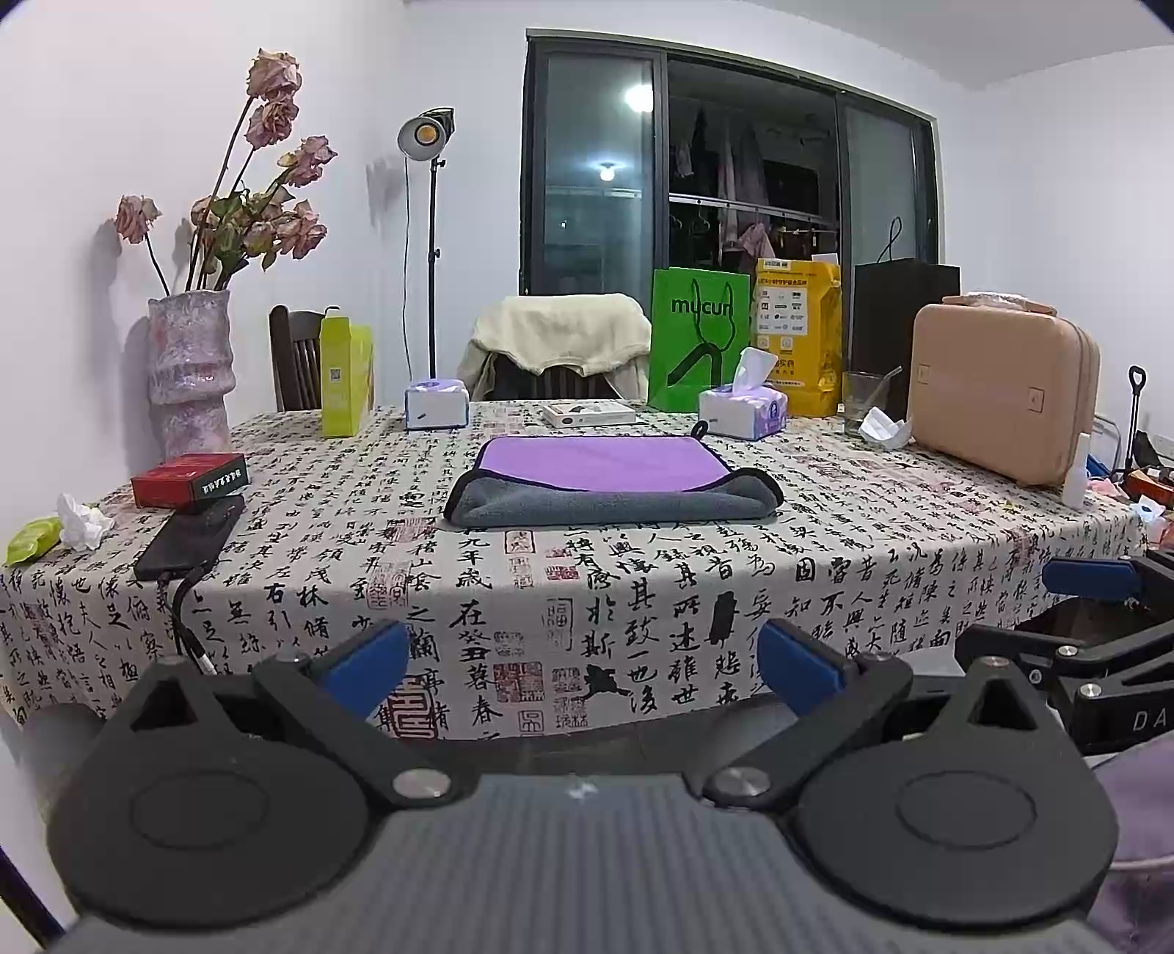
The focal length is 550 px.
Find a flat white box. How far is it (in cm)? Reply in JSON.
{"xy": [589, 413], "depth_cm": 84.9}
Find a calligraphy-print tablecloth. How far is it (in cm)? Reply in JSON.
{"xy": [844, 558], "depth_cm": 38.8}
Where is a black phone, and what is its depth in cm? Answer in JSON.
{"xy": [189, 540], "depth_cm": 36.8}
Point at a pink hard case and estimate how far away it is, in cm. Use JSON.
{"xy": [1002, 393], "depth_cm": 57.5}
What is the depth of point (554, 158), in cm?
218.3
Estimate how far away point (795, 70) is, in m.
2.04
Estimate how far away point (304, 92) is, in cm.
99.0
